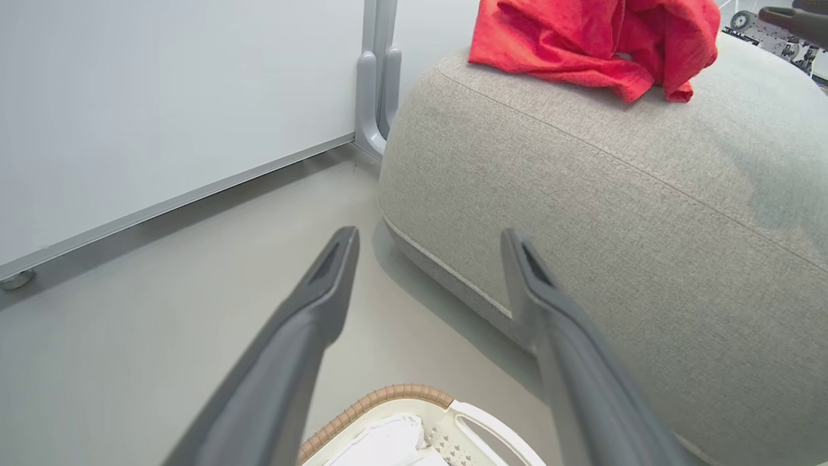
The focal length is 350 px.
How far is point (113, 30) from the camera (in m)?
0.352
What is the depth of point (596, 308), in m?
0.339
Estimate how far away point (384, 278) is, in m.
0.569
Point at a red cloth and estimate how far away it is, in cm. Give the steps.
Position in the image: (575, 16)
Opposite edges: (473, 36), (716, 36)
Size in pixels = 716 − 473 = 243 px
Actual size ≈ 22.2 cm
Distance = focal length × actual size / size in pixels = 350 × 22.2 / 243 = 32.0 cm
